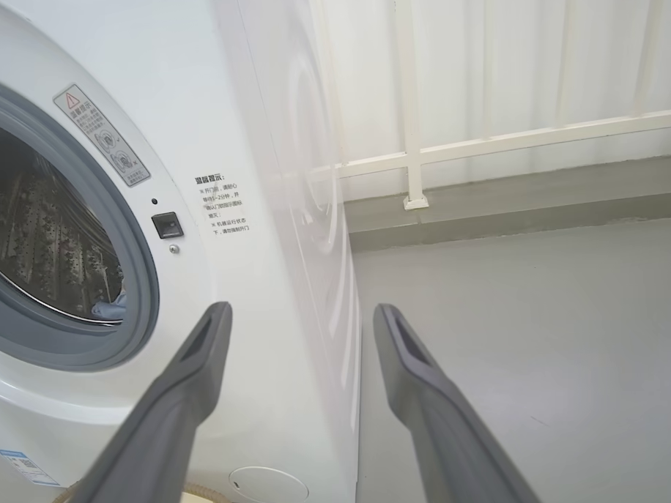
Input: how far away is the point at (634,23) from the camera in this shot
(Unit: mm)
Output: 878 mm
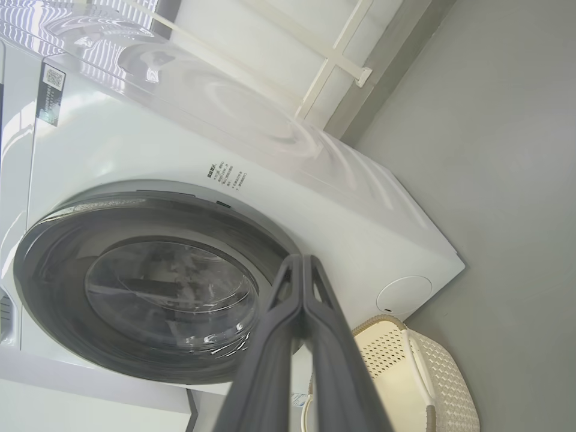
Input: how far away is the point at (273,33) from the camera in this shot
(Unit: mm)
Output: 1009 mm
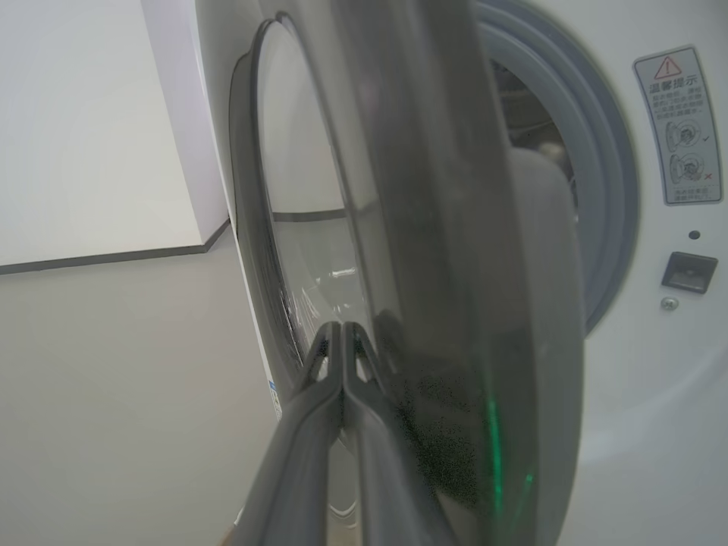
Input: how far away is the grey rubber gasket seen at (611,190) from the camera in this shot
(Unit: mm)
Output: 228 mm
